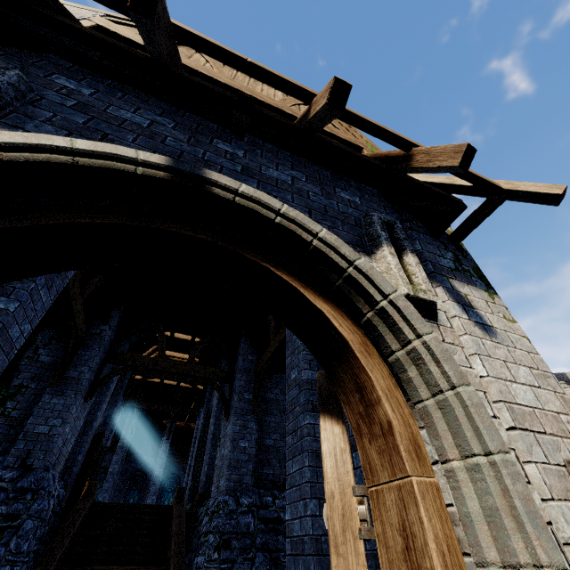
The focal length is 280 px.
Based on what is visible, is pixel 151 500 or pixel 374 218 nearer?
pixel 374 218

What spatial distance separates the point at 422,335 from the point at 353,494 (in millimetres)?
1077

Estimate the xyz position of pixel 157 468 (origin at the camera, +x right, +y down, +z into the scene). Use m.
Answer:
(-9.38, 13.49, 20.91)

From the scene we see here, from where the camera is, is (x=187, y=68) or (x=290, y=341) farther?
(x=290, y=341)

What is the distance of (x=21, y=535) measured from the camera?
593cm

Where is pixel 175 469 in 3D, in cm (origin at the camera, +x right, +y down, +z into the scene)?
(-1062, 1784, 2752)

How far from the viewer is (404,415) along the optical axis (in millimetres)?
1731

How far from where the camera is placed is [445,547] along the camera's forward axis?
1.32 m

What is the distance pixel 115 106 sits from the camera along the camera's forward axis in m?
2.68

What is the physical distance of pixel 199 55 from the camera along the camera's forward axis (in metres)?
5.12

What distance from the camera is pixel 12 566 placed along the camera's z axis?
5680 mm

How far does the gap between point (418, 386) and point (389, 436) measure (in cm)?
34

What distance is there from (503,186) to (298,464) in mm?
4563

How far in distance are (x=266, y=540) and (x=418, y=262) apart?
840 cm

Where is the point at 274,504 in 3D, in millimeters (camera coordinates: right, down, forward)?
(-292, 6253, 8117)

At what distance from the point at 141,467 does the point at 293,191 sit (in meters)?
32.7

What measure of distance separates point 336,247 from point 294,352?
405 cm

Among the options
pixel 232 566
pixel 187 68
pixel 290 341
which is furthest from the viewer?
pixel 232 566

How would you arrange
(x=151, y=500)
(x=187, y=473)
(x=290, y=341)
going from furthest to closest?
(x=151, y=500) > (x=187, y=473) > (x=290, y=341)

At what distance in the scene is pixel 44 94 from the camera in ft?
7.72

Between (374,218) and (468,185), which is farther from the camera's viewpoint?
(468,185)

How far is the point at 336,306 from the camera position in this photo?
7.00ft

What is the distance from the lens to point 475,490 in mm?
1387
